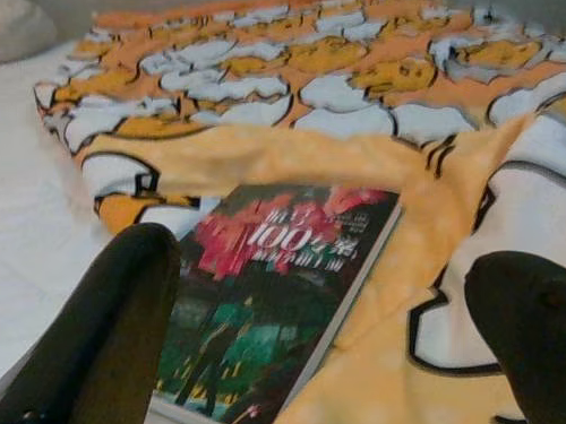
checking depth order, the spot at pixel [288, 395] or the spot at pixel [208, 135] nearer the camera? Weighing the spot at pixel [288, 395] against the spot at pixel [208, 135] for camera distance, the nearer is the spot at pixel [288, 395].
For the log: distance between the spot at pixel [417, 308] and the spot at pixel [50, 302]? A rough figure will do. The Euclidean distance from the spot at pixel [417, 308] to the spot at pixel [50, 302] measures 25 cm.
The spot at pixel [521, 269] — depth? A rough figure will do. The camera is separated from the spot at pixel [521, 269] by 8 cm.
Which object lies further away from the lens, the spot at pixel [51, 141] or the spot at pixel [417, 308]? Of the spot at pixel [51, 141] and the spot at pixel [417, 308], the more remote from the camera is the spot at pixel [51, 141].
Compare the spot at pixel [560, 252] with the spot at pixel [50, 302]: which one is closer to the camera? The spot at pixel [560, 252] and the spot at pixel [50, 302] differ in depth, and the closer of them is the spot at pixel [560, 252].
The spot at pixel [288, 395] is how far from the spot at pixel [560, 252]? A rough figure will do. The estimated distance from the spot at pixel [288, 395] to the spot at pixel [560, 252] is 13 cm.
